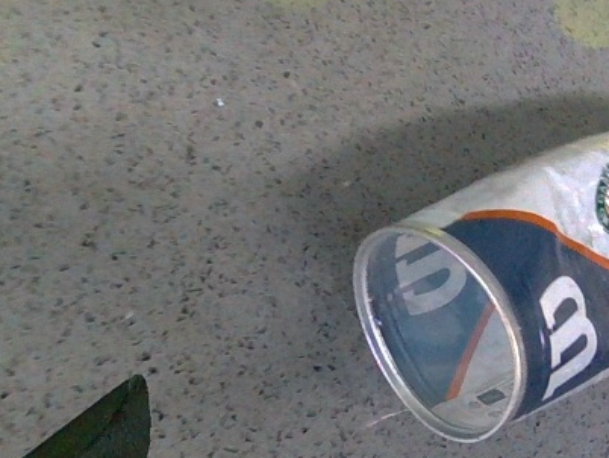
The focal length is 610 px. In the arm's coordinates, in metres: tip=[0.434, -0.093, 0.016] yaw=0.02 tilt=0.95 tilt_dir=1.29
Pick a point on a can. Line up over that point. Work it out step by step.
Can: at (543, 279)
Going straight down, the gripper lands at: (227, 452)
Error right in the picture ≈ 0.075 m
Error up in the picture ≈ 0.049 m
Picture right, in the arm's axes = (cos(yaw), sin(yaw)) = (cos(0.02), sin(0.02)) = (1.000, 0.020)
Picture up, in the arm's axes = (-sin(yaw), cos(yaw)) = (-0.020, 1.000)
Move = error right × picture right + error up × picture up = 0.075 × (1.000, 0.020) + 0.049 × (-0.020, 1.000) = (0.074, 0.051) m
Goal = tip + move = (0.434, -0.093) + (0.074, 0.051) = (0.508, -0.042) m
Length of the move = √(0.074² + 0.051²) = 0.090 m
Already lined up (within 0.02 m)? 0.090 ≥ 0.02, so no
